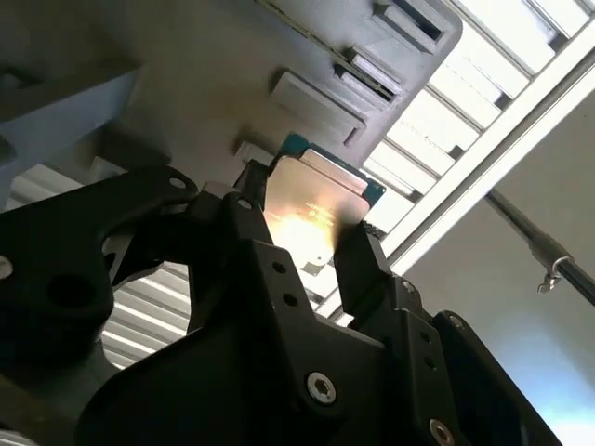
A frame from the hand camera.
Which object, the spot at (510, 237) or the spot at (366, 266), has more distance to the camera? Tell me briefly.

The spot at (510, 237).

Depth estimate for the spot at (157, 63), please. Answer in a sentence.

The depth is 210 millimeters.

Guess how far the spot at (115, 27) is from the lens. Tell me briefly.

About 200 millimeters from the camera.

